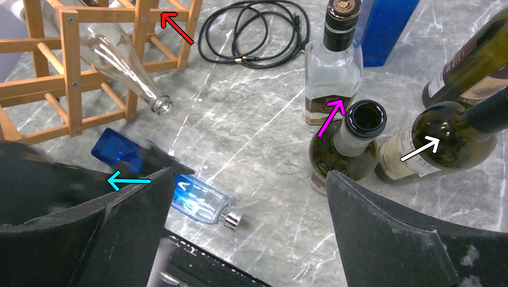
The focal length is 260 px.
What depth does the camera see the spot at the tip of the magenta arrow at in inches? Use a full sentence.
Relative to the camera, the spot at the tip of the magenta arrow sits at a depth of 13.4 inches.
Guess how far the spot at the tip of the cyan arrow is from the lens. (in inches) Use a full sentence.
Seen from the camera, the spot at the tip of the cyan arrow lies at a depth of 9.8 inches.
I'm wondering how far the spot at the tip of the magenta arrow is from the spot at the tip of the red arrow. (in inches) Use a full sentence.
The actual distance between the spot at the tip of the red arrow and the spot at the tip of the magenta arrow is close to 13.1 inches.
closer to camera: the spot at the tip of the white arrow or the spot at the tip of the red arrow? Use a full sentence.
Between the spot at the tip of the white arrow and the spot at the tip of the red arrow, the one closer to the camera is the spot at the tip of the white arrow.
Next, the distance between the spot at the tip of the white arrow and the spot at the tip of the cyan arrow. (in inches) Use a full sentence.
The segment joining the spot at the tip of the white arrow and the spot at the tip of the cyan arrow has a length of 12.8 inches.
